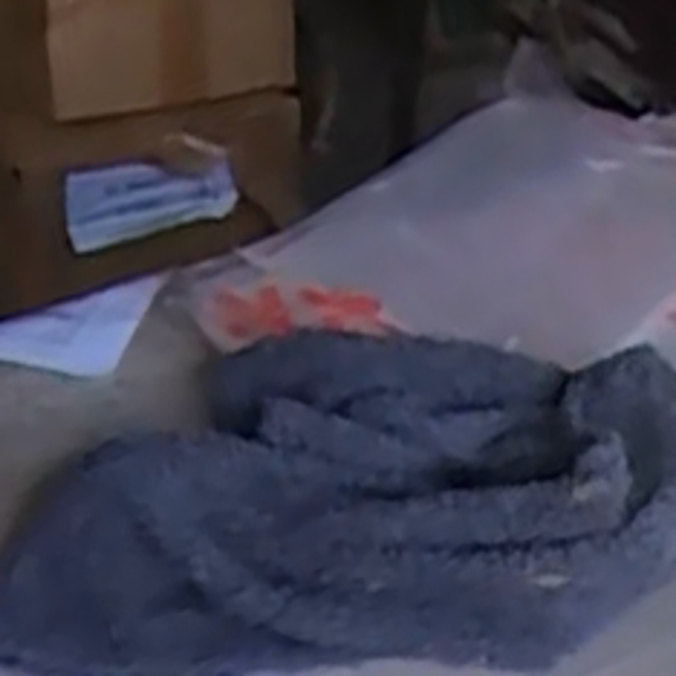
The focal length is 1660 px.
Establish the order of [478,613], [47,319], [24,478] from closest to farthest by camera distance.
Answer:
[478,613] → [24,478] → [47,319]

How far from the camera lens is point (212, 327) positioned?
0.539 meters

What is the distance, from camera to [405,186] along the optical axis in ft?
1.903

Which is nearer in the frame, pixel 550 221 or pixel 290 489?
pixel 290 489

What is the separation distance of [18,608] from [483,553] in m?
0.121

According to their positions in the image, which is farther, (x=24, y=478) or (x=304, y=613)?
(x=24, y=478)

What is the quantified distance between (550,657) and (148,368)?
0.558 feet

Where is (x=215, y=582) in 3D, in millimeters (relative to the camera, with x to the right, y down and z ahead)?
(-32, 63, 430)

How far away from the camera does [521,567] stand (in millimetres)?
423

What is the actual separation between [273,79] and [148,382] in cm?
120.7

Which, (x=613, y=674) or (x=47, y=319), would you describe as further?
(x=47, y=319)

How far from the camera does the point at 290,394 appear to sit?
1.579ft

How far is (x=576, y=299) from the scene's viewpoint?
1.788 feet

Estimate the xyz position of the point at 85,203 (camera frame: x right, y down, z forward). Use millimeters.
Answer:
(-240, -127, 1601)

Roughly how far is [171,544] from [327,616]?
0.148 feet

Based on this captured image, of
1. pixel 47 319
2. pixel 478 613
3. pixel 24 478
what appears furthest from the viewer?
pixel 47 319

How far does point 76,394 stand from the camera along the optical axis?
512 mm

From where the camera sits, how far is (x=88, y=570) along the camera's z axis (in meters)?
0.430

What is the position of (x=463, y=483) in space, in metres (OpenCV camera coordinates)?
(0.034, 0.040, 0.448)

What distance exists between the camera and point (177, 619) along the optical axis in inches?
16.76

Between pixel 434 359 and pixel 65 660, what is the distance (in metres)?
0.142

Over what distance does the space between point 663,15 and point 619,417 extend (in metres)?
0.963

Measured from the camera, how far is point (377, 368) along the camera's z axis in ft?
1.601
